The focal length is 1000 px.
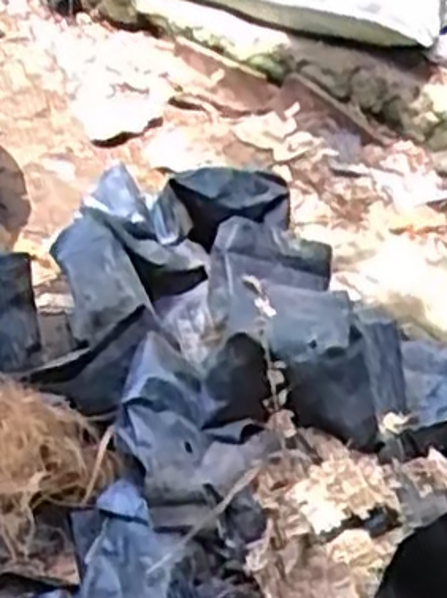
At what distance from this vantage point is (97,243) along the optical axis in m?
0.999

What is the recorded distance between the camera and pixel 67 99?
143.7cm

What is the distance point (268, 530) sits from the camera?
68.8cm

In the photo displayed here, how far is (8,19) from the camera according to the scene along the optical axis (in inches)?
66.10

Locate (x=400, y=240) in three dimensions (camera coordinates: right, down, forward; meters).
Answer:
(0.211, -0.070, 1.205)

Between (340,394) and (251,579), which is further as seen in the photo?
(340,394)

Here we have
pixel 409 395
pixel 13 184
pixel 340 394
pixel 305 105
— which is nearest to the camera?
pixel 340 394

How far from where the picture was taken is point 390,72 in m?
1.368

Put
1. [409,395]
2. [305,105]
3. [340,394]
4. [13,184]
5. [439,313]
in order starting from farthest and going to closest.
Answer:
[305,105], [13,184], [439,313], [409,395], [340,394]

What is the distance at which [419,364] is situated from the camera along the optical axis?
0.962 m

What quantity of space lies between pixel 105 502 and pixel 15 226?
49.6cm

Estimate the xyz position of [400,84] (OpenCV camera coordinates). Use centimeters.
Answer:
(23.8, -28.8, 136.3)

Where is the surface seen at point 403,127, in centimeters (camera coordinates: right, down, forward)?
(24.6, -23.4, 138.3)

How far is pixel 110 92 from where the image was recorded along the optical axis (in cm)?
145.3

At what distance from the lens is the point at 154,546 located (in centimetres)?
75.3

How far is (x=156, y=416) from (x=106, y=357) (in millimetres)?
70

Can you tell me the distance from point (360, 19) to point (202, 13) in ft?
0.872

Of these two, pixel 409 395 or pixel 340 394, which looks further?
pixel 409 395

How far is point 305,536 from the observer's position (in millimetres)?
696

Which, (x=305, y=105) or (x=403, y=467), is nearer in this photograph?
(x=403, y=467)

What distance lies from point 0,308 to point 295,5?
71.9 centimetres

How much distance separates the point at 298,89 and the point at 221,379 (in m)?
0.797

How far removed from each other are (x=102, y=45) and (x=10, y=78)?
177mm
